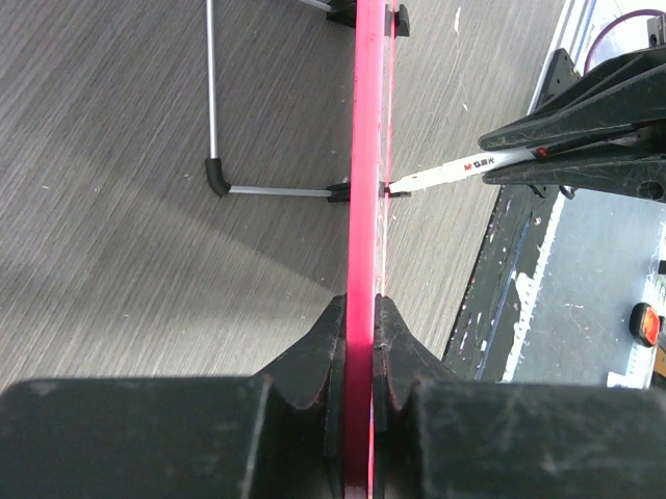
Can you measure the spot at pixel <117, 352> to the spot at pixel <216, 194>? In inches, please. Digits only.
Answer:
5
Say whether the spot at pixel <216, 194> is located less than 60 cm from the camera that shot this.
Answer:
Yes.
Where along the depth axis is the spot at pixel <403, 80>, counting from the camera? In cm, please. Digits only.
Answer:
42
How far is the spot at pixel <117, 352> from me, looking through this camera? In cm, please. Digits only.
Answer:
28
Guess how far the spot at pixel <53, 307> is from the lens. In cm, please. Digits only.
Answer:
26
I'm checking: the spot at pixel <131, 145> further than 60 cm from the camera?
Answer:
No.
